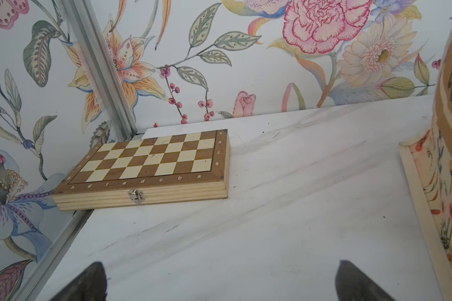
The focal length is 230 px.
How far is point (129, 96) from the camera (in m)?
0.522
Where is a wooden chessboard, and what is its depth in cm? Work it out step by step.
Location: (168, 168)
Edge pixels: (66, 176), (228, 163)
Size in the image = sqrt((228 - 66)^2 + (176 - 163)^2) = 163 px
True size ≈ 24.0 cm
Depth = focal length * true size / size in the image = 230 * 24.0 / 163 = 33.9 cm
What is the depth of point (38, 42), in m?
0.357
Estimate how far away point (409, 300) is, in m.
0.180
